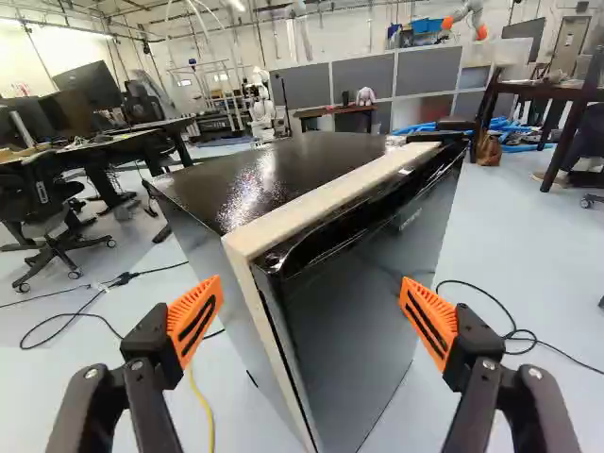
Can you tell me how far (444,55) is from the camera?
9.343 ft

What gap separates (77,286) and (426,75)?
4259mm

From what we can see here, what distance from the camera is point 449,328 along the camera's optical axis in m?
0.122

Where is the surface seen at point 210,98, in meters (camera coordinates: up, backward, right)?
(3.298, -5.258, -2.424)

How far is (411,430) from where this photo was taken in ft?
2.260

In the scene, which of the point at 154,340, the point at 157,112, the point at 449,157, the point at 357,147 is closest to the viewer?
the point at 154,340

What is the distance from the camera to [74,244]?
5.769 ft

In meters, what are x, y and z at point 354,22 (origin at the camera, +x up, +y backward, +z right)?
(5.476, -5.569, 1.049)

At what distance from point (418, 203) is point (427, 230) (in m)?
0.111

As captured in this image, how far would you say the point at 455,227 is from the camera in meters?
1.568

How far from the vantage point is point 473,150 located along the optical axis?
8.333 feet

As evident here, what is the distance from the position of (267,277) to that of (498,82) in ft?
10.479

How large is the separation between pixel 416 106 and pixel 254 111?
2279 mm

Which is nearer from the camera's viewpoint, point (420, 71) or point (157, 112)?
point (157, 112)

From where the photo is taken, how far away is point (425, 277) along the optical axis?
53.8 cm

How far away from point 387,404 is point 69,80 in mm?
2661

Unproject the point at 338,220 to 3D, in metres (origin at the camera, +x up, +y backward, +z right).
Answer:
(0.018, -0.240, 0.027)

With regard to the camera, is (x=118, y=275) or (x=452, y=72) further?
(x=452, y=72)

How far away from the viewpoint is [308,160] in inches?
16.45

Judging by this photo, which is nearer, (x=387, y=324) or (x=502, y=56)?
(x=387, y=324)

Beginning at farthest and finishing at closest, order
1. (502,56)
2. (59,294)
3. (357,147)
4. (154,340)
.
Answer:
(502,56) > (59,294) > (357,147) > (154,340)

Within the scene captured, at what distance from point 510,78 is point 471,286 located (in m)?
3.561

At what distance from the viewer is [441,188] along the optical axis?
394 millimetres
